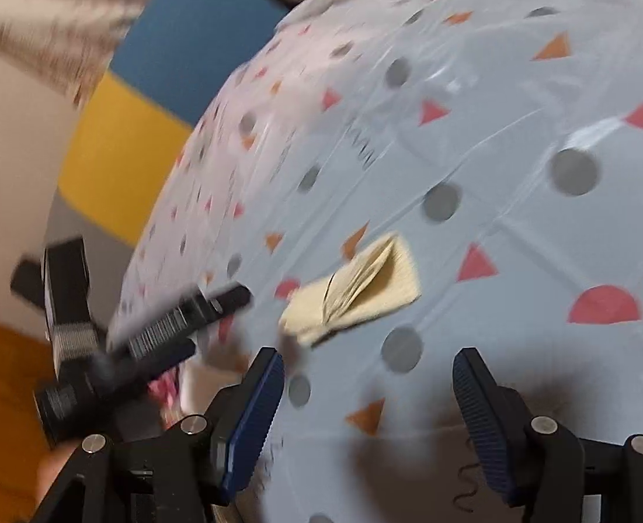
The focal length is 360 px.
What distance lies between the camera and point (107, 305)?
1041 mm

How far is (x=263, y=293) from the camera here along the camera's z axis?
355mm

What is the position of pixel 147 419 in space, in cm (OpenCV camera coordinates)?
(-11.0, 9.6, 18.7)

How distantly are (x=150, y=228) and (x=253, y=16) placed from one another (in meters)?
0.56

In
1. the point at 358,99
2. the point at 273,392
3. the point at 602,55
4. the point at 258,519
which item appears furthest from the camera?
the point at 358,99

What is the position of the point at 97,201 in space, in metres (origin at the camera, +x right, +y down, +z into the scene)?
(-0.643, -0.163, 0.867)

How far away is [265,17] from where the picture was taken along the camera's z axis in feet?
2.36

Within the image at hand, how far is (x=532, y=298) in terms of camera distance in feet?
0.53

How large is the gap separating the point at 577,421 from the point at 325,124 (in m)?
0.35

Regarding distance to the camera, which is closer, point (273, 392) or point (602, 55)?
point (273, 392)

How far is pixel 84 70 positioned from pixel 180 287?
823mm

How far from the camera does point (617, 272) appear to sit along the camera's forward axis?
0.422 feet

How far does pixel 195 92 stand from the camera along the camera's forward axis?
777 millimetres

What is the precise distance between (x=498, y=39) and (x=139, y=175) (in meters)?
0.89

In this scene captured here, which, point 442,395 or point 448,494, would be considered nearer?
point 448,494

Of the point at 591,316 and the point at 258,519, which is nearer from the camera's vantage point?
the point at 591,316

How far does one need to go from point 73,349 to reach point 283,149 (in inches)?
12.78

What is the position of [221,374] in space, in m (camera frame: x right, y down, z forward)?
(-0.105, 0.114, 0.346)

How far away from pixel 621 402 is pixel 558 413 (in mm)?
32

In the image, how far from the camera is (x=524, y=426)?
0.224ft

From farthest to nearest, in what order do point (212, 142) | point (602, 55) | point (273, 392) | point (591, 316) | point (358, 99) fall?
point (212, 142), point (358, 99), point (602, 55), point (591, 316), point (273, 392)

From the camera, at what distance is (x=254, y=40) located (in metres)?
0.74

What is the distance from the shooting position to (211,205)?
534 millimetres
